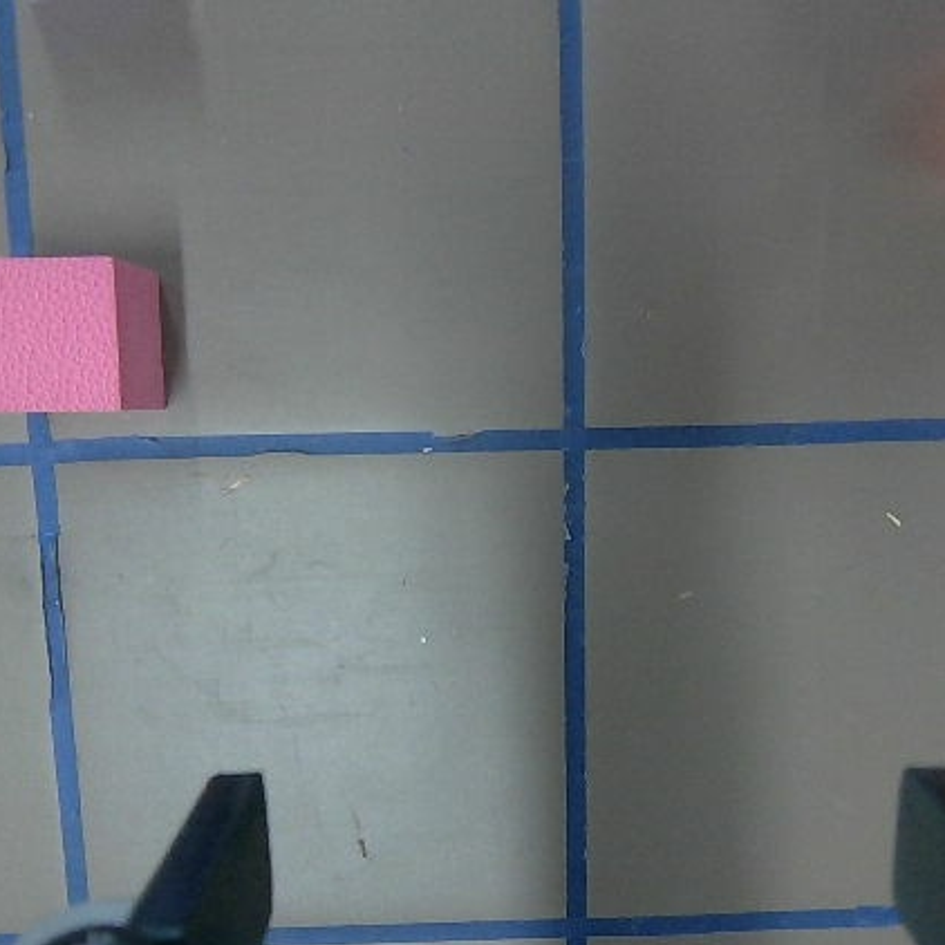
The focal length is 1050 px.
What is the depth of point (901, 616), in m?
0.49
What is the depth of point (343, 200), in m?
0.46
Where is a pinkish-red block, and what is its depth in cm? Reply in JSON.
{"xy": [59, 334], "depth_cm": 40.5}
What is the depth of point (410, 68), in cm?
44.9
